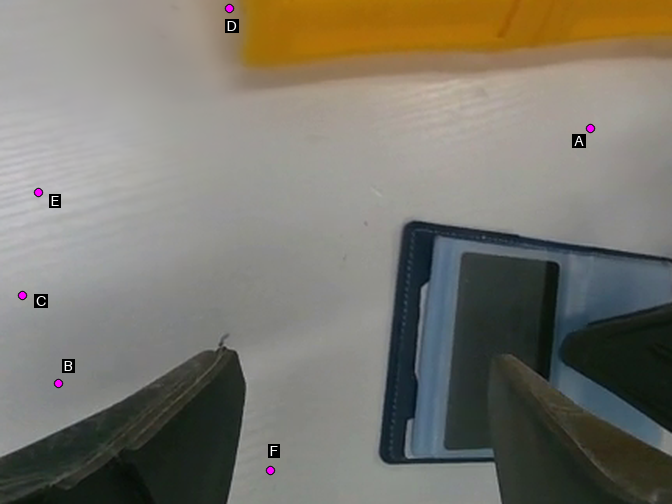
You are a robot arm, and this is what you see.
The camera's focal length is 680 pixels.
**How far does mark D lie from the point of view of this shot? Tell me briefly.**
Mark D appears at a camera distance of 26.1 centimetres.

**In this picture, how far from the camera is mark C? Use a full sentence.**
Seen from the camera, mark C lies at a depth of 23.4 centimetres.

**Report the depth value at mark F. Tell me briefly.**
Mark F appears at a camera distance of 26.5 centimetres.

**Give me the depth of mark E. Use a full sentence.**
The estimated depth of mark E from the camera is 23.7 centimetres.

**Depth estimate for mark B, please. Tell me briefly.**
The depth at mark B is 23.8 centimetres.

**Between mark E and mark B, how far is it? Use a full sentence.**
The segment joining mark B and mark E has a length of 6.5 centimetres.

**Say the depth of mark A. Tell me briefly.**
The depth at mark A is 32.3 centimetres.

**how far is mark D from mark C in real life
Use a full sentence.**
The straight-line distance between mark C and mark D is 12.7 centimetres.

